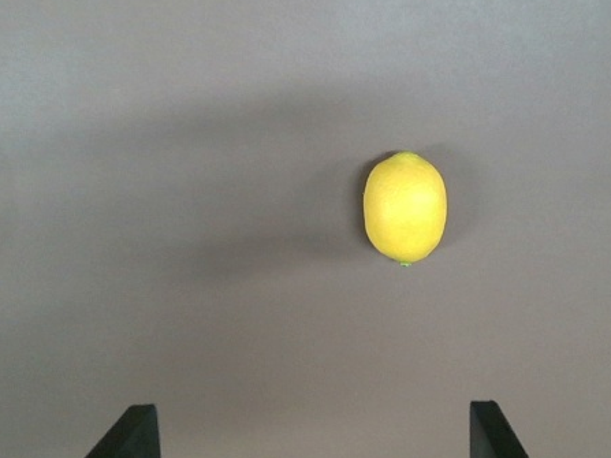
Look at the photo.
Query: Is the gripper more to the left than the lemon is? Answer yes or no.
Result: yes
Query: how much further does the gripper need to advance to be level with the lemon
Result: 20.9 centimetres
Query: To get the lemon straight ahead of the gripper, up or down in its camera view?
Result: up
